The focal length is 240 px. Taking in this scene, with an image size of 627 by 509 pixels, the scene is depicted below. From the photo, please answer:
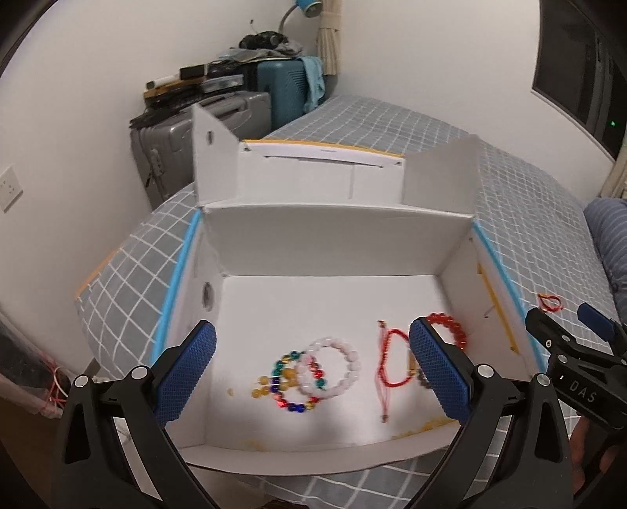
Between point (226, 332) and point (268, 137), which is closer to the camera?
point (226, 332)

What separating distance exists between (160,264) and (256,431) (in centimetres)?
26.1

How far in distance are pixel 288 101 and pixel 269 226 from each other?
764 millimetres

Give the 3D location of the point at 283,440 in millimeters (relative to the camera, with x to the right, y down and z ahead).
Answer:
(-28, 184, 189)

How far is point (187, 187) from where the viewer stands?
45.8 cm

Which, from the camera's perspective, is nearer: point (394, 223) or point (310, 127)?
point (394, 223)

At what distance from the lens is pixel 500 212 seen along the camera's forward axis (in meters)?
0.527

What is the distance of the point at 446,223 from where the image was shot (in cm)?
26.4

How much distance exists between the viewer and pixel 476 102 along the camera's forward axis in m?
0.747

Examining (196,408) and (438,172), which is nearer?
(196,408)

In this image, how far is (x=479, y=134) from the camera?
33.08 inches

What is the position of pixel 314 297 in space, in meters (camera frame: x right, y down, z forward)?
(0.004, 0.052, 0.304)

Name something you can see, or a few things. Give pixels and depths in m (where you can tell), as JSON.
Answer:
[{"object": "open white cardboard box", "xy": [333, 250], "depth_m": 0.289}, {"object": "small red cord bracelet", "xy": [549, 302]}, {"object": "multicolour bead bracelet", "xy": [292, 382]}, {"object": "red bead bracelet", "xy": [450, 327]}, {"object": "white bead bracelet", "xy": [333, 368]}]

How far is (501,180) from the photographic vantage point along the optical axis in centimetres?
67.8

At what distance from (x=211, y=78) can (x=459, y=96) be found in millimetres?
1049

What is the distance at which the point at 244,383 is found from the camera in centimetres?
22.7

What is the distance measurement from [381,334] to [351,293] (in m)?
0.068

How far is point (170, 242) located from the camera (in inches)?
13.14
